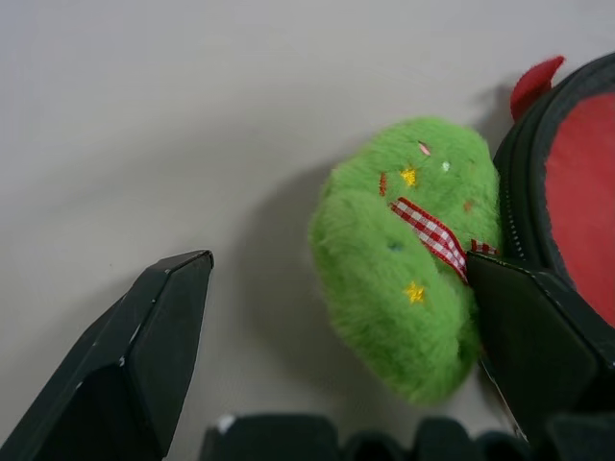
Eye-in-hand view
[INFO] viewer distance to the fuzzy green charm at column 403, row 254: 8.4 cm
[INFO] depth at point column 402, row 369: 7.9 cm
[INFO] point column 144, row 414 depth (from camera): 6.2 cm
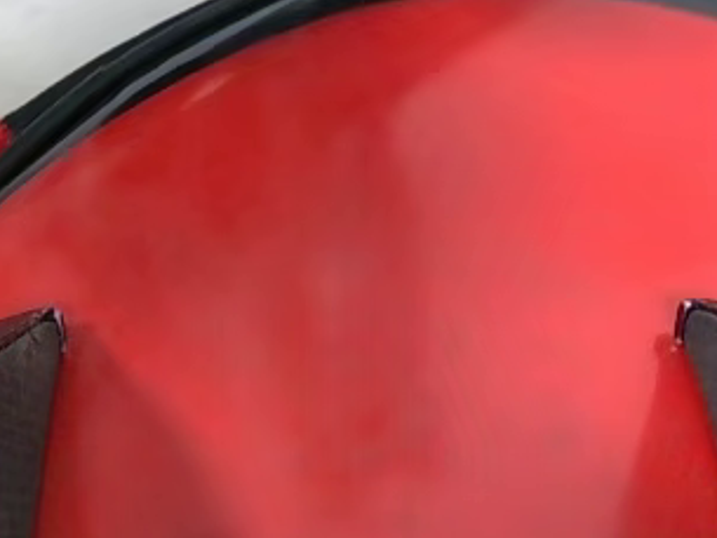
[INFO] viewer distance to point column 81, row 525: 9.3 cm
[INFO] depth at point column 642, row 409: 10.3 cm
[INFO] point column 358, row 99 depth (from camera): 11.6 cm
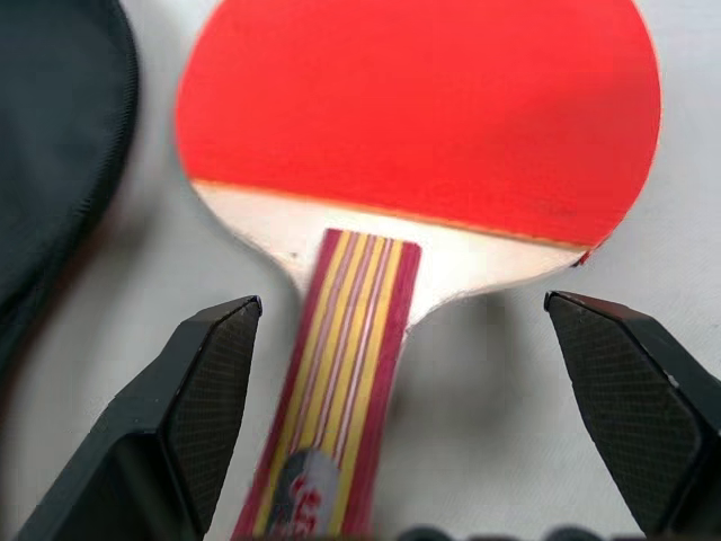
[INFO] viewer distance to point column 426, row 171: 12.7 cm
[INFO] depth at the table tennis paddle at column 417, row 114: 13.4 cm
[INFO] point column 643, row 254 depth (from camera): 13.1 cm
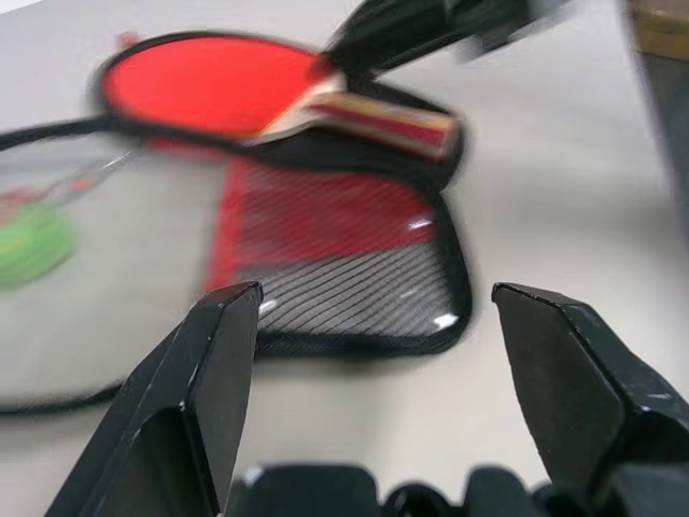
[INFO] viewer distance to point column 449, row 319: 19.2 cm
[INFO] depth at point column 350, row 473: 5.6 cm
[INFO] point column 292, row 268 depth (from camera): 20.1 cm
